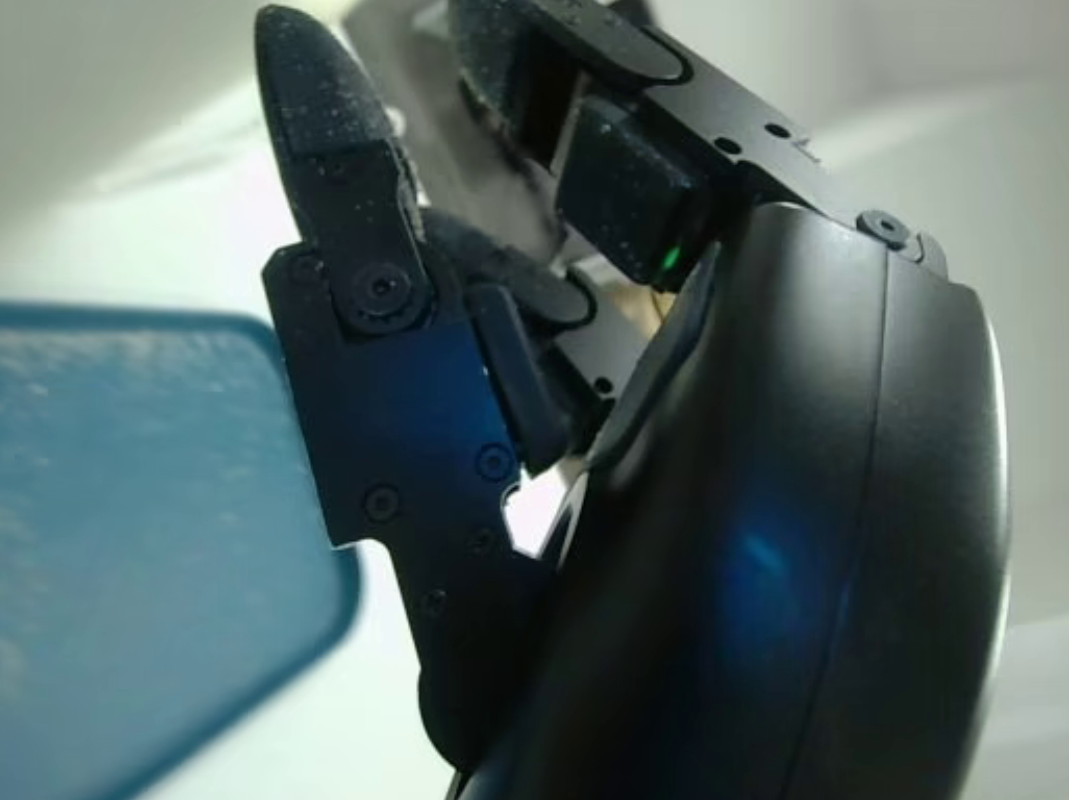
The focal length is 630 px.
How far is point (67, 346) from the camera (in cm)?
22.3
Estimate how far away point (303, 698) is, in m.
0.265
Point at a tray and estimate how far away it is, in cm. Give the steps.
Pixel: (82, 546)
Edges: (137, 313), (137, 788)
Apparent size = 788 - 313 = 475 px
Physical size ≈ 16.8 cm
Depth = focal length * physical size / apparent size = 630 * 16.8 / 475 = 22.3 cm
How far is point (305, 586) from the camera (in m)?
0.287
